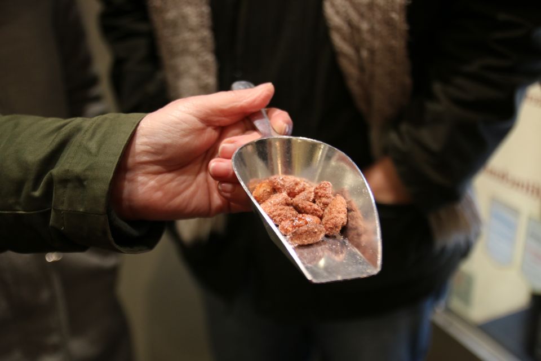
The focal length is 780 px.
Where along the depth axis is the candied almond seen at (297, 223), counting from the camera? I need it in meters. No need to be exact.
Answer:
I'd estimate 0.46m.
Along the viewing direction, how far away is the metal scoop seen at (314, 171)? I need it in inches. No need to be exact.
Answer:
The metal scoop seen at (314, 171) sits about 19in away.
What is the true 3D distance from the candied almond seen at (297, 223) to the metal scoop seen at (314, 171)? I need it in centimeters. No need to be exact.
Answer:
Close to 4cm.
